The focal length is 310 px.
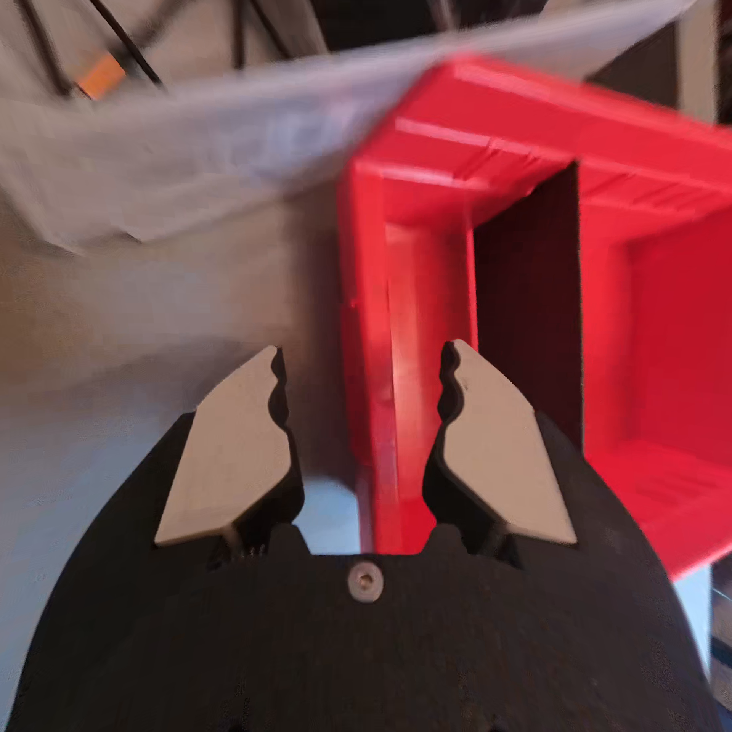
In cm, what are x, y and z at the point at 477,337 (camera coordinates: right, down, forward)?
(8.0, -2.0, 22.0)

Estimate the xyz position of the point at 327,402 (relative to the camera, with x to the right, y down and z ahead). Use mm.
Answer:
(-24, 23, 190)

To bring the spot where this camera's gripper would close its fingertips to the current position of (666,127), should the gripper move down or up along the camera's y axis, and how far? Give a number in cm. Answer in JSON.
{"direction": "up", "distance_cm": 9.3}

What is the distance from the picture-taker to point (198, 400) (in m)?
0.16

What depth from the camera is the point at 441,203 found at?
0.558 ft

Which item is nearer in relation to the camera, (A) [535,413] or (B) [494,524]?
(B) [494,524]

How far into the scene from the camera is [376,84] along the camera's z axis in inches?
3.67

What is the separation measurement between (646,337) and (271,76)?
1.128ft

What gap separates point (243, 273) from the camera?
169 millimetres

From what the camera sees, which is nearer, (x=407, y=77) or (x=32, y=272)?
(x=407, y=77)

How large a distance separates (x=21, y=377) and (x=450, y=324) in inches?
9.07

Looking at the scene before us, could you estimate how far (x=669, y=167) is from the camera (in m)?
0.16

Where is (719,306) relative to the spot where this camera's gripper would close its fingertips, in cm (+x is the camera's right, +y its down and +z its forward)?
(26.9, -3.7, 8.9)

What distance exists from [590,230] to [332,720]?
0.30 m

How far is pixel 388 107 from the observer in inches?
4.31

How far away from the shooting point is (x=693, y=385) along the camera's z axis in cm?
25.1

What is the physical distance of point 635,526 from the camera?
0.200 ft

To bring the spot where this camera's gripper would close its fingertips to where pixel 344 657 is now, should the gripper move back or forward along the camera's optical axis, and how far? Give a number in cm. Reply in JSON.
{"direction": "back", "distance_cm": 10.2}

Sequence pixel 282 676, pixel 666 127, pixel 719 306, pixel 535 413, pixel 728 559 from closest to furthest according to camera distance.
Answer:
pixel 282 676 → pixel 535 413 → pixel 666 127 → pixel 719 306 → pixel 728 559

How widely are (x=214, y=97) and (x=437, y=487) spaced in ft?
0.36

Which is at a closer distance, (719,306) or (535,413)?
(535,413)

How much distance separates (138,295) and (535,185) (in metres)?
0.21

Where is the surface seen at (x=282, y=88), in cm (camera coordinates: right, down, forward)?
(-2.2, -7.2, 8.0)

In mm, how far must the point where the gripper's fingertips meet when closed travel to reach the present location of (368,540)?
103

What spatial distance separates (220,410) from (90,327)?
10.9cm

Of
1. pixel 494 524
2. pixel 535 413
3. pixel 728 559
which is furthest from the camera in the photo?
pixel 728 559

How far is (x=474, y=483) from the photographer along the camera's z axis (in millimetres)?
69
